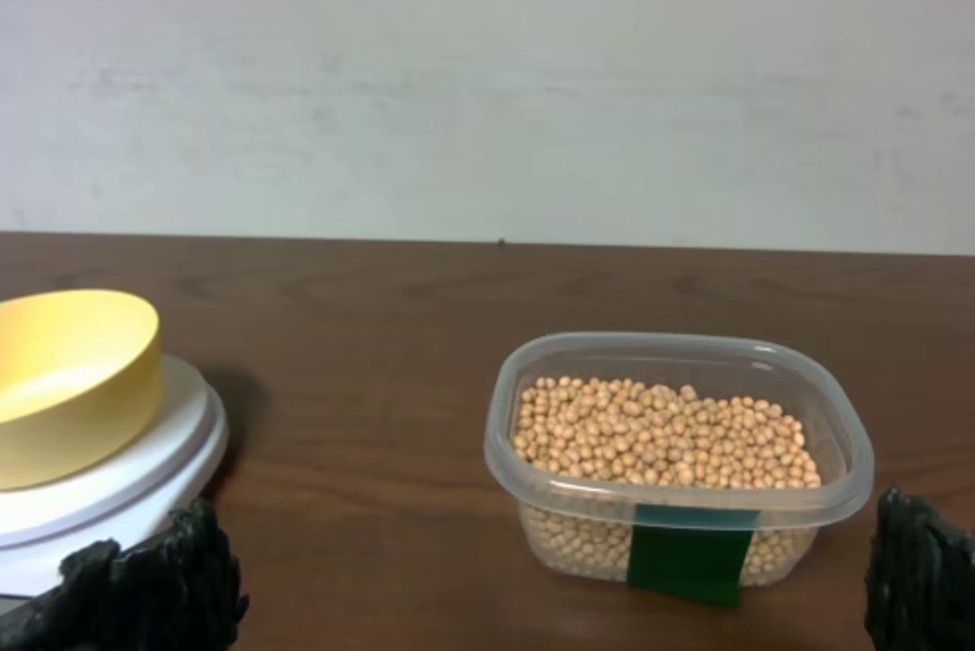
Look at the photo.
**The bowl at 38,371 left of the gripper? (yes/no)**
yes

**In gripper-forward terms, how far away is the bowl at 38,371 from the tips, in centimetres?**
22.6 cm

